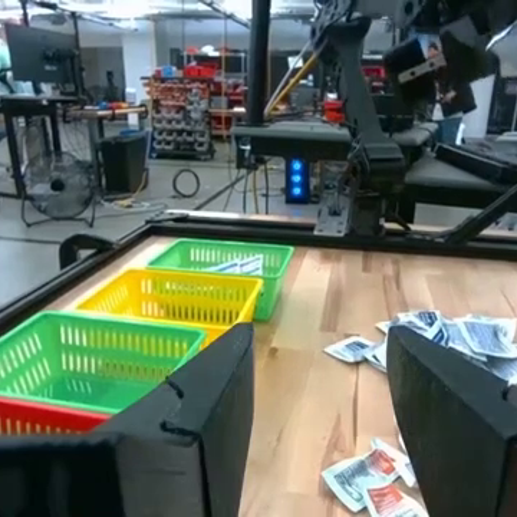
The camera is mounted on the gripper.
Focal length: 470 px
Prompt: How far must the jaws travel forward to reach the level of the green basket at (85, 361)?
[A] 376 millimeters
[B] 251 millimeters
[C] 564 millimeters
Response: [B] 251 millimeters

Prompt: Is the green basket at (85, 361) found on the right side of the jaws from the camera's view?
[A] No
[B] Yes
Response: [A] No

